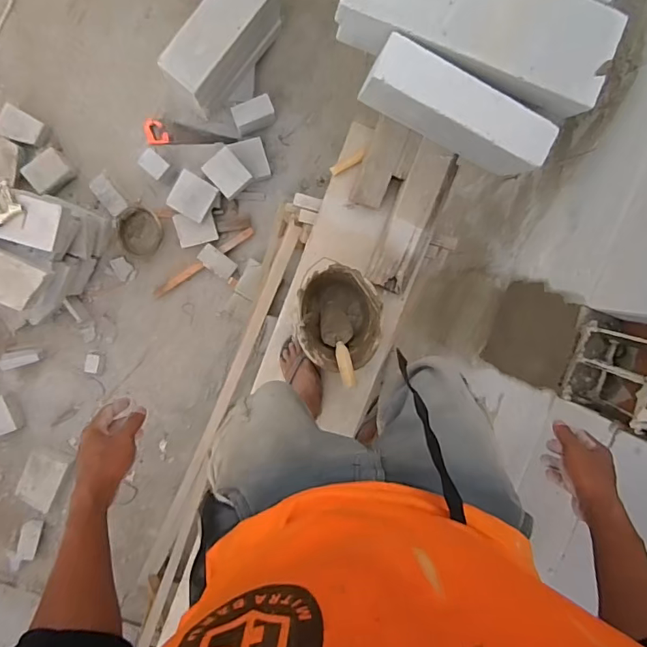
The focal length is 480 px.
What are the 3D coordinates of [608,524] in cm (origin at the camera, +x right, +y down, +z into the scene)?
(31.9, 22.4, 53.0)

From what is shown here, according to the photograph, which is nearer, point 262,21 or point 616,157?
point 616,157

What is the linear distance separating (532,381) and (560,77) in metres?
0.717

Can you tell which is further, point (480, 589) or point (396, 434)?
point (396, 434)

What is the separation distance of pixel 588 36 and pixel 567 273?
0.523m

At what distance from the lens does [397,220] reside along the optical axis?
127.7cm

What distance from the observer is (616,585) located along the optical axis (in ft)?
1.587

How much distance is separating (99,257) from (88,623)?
8.192ft

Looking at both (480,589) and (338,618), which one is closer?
(338,618)

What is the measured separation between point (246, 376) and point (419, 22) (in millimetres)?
1225

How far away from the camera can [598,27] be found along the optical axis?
0.998 meters

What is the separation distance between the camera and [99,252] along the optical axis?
261.1 cm

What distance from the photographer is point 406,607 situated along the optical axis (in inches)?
10.34

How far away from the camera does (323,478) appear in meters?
0.594

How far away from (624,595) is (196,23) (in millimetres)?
2481

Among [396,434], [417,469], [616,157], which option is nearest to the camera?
[417,469]

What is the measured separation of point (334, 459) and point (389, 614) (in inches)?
15.91

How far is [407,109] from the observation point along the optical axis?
1202mm

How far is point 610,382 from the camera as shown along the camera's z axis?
108.5cm

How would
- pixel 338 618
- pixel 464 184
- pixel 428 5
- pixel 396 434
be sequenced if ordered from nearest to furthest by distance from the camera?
pixel 338 618 < pixel 396 434 < pixel 428 5 < pixel 464 184

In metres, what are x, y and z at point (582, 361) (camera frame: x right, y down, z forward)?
(0.573, 0.083, 1.048)

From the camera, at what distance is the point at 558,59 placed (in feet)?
3.361

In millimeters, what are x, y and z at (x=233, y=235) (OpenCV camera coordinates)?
(-512, -506, 2725)
